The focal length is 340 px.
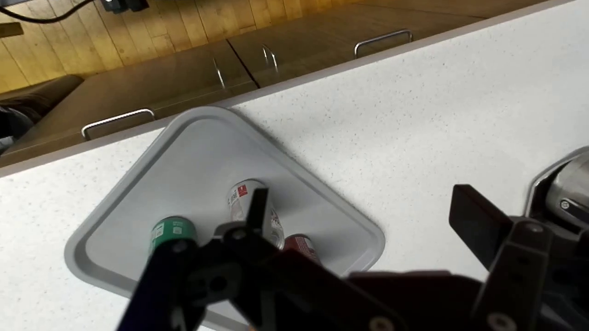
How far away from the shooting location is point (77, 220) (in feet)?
1.384

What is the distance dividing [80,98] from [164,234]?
0.553 meters

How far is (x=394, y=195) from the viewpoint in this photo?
1.815 ft

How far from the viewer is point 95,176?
405 mm

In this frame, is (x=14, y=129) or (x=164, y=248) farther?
(x=14, y=129)

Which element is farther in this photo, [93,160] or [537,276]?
[93,160]

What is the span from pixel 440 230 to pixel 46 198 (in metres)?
0.614

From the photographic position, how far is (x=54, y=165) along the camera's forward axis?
15.17 inches

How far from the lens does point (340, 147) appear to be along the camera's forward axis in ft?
1.583

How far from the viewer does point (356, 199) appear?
21.06 inches

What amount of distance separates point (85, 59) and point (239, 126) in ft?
3.226

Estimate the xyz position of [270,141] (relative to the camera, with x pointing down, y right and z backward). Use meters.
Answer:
(-0.027, -0.036, -0.446)

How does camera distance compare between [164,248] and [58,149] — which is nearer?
[164,248]

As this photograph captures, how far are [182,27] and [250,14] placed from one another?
23.5 centimetres

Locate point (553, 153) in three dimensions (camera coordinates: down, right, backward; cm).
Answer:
(-1.5, 46.9, -61.6)

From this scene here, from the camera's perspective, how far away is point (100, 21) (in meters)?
1.070

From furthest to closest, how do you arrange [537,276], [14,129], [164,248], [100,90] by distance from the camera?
[100,90] → [14,129] → [164,248] → [537,276]

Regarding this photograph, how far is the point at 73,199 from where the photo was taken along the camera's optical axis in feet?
1.341

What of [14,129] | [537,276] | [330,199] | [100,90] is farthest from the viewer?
[100,90]

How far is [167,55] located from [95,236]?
0.874 m

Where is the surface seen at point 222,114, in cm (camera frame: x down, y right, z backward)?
(-5.6, -8.8, -39.5)

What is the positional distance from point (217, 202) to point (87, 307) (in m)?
0.247

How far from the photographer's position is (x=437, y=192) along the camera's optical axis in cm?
58.0
